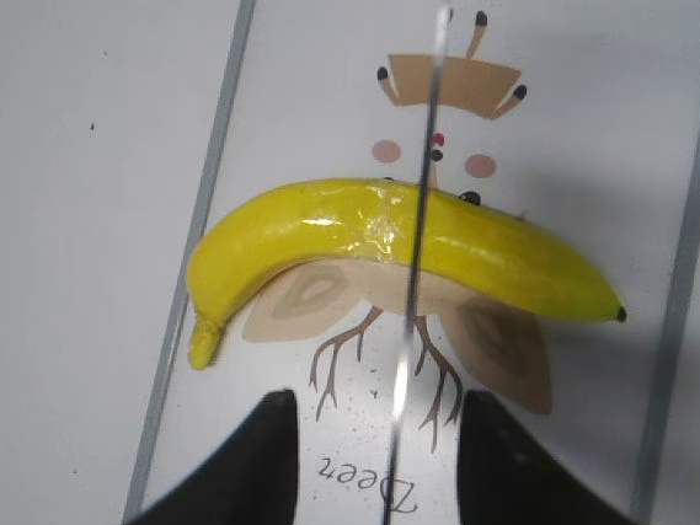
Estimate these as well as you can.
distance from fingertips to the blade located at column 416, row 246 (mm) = 138
